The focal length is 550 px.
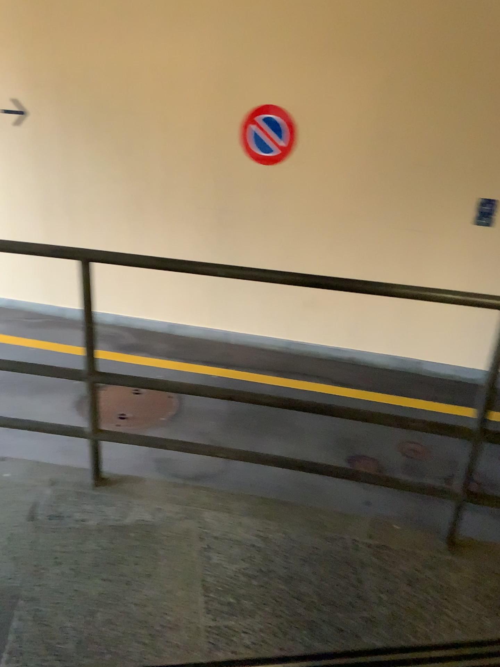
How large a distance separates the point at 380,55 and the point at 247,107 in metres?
1.18

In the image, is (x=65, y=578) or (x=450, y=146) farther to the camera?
(x=450, y=146)

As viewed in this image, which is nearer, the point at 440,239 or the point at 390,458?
the point at 390,458

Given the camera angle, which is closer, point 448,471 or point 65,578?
point 65,578

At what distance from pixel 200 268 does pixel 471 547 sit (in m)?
1.39

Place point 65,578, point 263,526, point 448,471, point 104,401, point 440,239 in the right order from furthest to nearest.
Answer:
point 440,239
point 104,401
point 448,471
point 263,526
point 65,578

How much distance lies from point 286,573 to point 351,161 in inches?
149

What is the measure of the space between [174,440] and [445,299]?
105cm

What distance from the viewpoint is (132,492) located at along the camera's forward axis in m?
2.11

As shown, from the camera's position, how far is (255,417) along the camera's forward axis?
4367 mm

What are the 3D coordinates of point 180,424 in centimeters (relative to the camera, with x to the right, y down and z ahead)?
(-55, 78, 439)

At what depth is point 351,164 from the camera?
15.6 ft

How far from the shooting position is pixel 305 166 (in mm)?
4902

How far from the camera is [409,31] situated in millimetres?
4297

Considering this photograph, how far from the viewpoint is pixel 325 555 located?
188 cm

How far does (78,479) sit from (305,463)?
91 centimetres

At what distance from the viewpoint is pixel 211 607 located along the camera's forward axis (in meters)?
1.66

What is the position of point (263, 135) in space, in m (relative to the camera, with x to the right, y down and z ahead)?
(0.12, -1.68, 4.86)

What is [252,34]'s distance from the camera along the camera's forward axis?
4621 mm

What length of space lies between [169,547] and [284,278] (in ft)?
3.22

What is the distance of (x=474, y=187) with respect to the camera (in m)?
4.59

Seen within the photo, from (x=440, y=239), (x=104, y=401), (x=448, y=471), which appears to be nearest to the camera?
(x=448, y=471)

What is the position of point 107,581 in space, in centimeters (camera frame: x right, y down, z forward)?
(-44, 80, 172)
